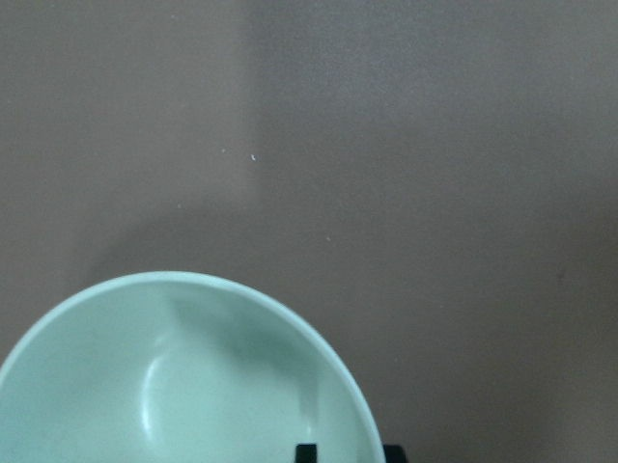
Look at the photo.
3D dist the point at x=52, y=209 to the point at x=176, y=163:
0.062 m
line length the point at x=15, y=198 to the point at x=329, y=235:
0.146 m
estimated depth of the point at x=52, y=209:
0.204 m
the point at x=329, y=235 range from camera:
0.190 m
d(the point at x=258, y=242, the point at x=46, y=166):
0.105 m
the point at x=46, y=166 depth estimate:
0.204 m
